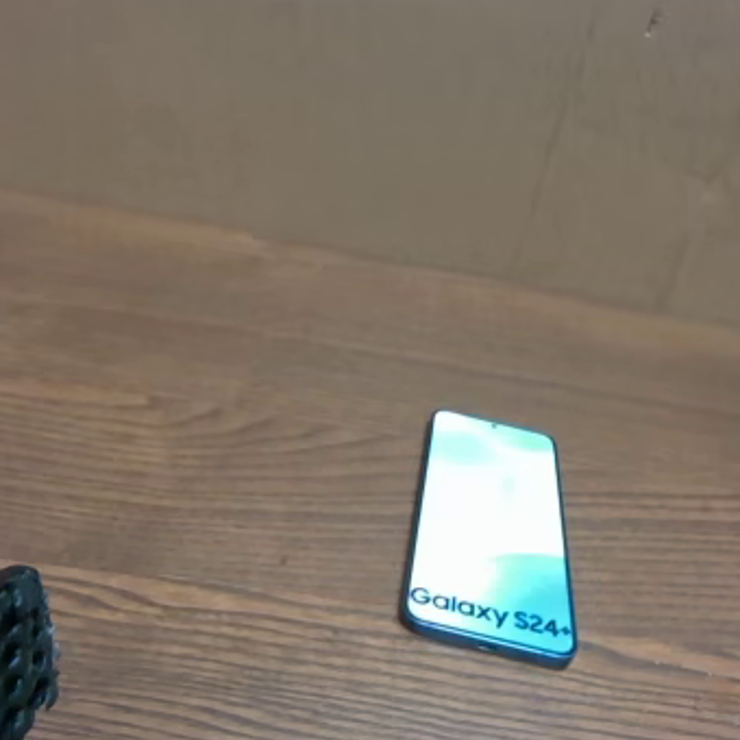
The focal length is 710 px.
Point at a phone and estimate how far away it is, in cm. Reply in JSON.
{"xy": [486, 595], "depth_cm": 30.1}
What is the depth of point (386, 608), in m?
0.30
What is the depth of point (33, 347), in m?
0.41
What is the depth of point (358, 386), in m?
0.44
